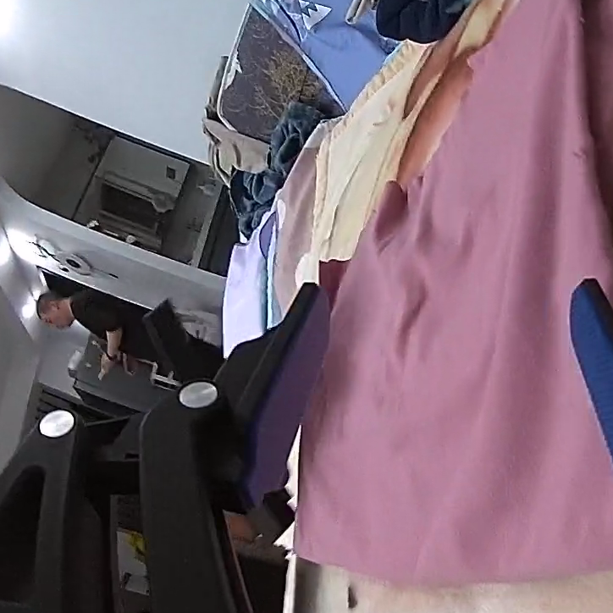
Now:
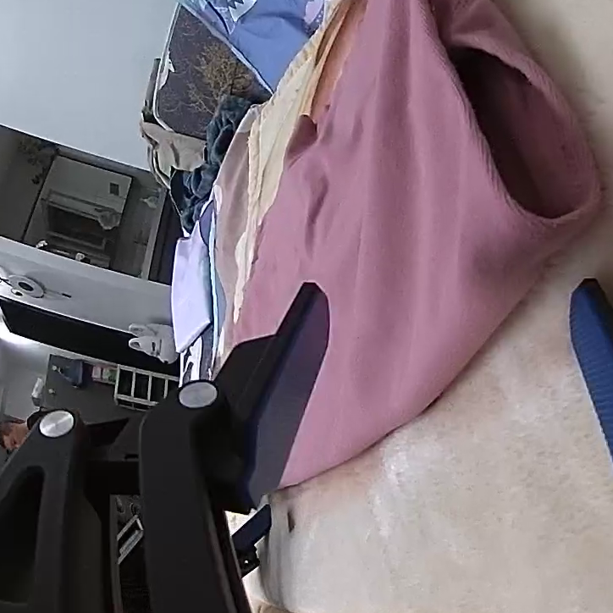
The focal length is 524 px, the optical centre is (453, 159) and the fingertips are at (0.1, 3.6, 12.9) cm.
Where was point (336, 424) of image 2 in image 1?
[423, 548]
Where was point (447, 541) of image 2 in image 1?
out of view
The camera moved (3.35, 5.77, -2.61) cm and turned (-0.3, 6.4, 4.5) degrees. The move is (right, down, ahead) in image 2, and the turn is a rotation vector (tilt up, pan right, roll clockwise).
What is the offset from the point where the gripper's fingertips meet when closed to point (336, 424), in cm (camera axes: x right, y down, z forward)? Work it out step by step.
In image 1: (423, 548)
Lens distortion: too large to triangulate
Depth ≈ 20.7 cm
Right of the camera ≈ -5.2 cm
Down from the camera ≈ 11.8 cm
From the fingertips = (right, down, depth) - fingertips = (-5.2, 11.8, 20.7) - (0.1, 3.6, 12.9) = (-5.3, 8.2, 7.8) cm
Would closing now pinch that exact spot? no
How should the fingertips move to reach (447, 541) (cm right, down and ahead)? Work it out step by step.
In image 1: out of view, so can't triangulate
Depth ≈ 13.3 cm
Right of the camera ≈ -0.2 cm
Down from the camera ≈ 12.1 cm
From the fingertips = (right, down, depth) - fingertips = (-0.2, 12.1, 13.3) - (0.1, 3.6, 12.9) = (-0.3, 8.5, 0.4) cm
Would closing now pinch that exact spot? no
